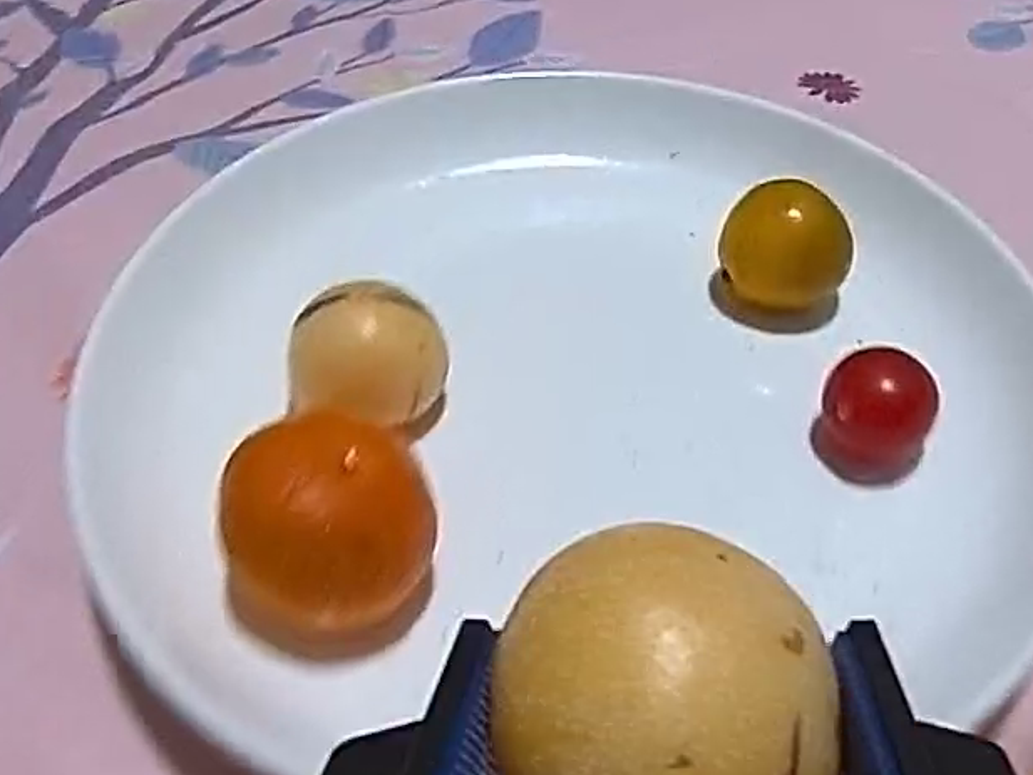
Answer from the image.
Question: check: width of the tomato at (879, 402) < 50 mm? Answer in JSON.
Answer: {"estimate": true}

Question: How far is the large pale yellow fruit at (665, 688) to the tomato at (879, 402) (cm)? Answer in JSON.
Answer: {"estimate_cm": 17}

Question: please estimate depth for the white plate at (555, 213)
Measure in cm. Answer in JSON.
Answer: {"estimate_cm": 32}

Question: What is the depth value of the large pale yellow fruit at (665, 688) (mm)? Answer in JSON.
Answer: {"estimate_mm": 96}

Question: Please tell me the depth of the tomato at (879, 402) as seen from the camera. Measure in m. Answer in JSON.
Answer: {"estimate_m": 0.25}

